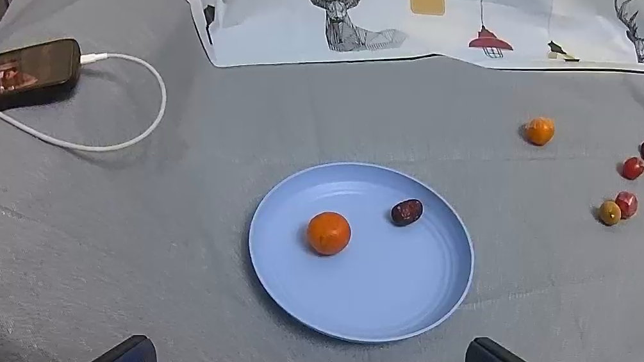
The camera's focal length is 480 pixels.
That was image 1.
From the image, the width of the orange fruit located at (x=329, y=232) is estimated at 3.9 cm.
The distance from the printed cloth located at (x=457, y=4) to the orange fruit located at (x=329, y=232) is 53.5 cm.
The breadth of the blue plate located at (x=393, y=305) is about 20.0 cm.
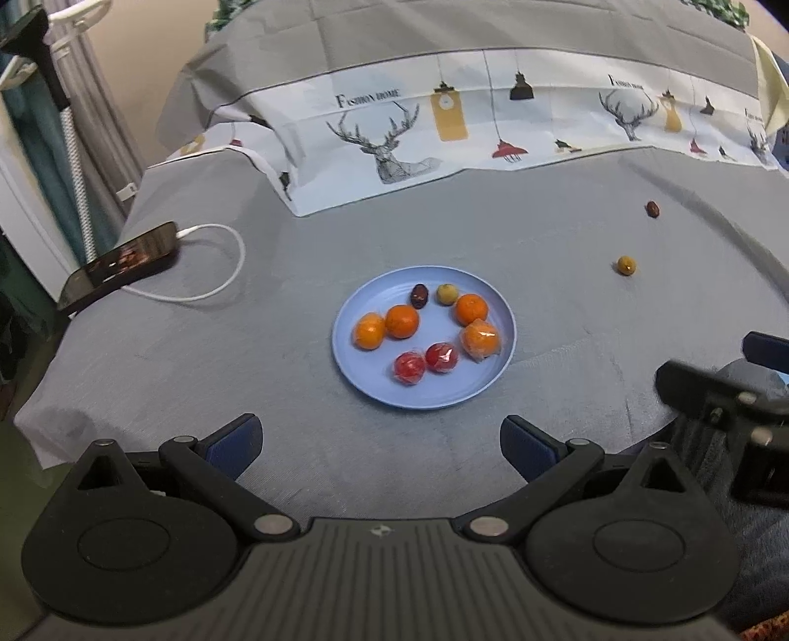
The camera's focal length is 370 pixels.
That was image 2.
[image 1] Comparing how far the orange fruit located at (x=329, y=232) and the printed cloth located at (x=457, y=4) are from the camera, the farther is the printed cloth.
